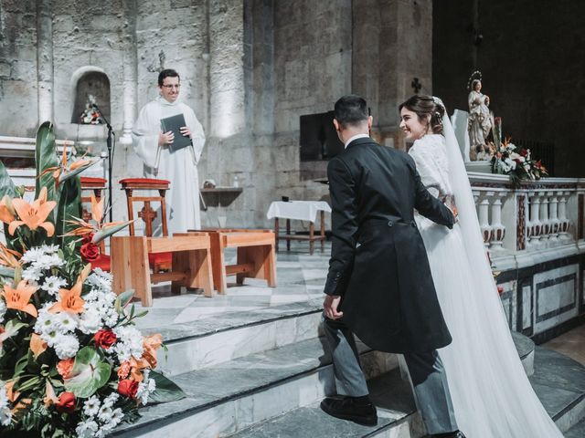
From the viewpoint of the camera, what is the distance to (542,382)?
169 inches

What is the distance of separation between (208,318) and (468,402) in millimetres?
1543

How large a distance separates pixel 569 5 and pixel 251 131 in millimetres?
9212

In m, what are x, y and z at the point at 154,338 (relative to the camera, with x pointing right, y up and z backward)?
(-0.57, -0.50, -2.37)

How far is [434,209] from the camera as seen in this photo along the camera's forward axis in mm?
2982

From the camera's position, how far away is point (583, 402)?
407 cm

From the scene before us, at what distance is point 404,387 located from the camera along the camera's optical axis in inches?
135

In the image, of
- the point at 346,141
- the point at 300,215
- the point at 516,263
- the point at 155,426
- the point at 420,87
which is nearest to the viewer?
the point at 155,426

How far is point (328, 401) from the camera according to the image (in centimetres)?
302

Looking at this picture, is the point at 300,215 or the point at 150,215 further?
the point at 300,215

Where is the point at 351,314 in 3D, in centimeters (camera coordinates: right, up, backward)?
(28, -46, -271)

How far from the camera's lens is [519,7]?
50.9 feet

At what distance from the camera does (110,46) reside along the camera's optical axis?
1204 centimetres

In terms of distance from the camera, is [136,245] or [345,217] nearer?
[345,217]

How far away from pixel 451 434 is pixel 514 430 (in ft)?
1.87

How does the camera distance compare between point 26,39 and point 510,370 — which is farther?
point 26,39

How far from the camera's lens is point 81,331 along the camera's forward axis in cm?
209

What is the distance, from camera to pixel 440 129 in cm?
338

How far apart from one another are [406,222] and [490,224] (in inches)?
146

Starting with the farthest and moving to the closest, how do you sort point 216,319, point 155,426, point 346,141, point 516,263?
point 516,263, point 216,319, point 346,141, point 155,426

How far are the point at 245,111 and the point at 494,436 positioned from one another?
9156mm

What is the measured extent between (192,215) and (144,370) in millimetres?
3271

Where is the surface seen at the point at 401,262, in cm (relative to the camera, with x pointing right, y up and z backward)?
(51, -20, -265)
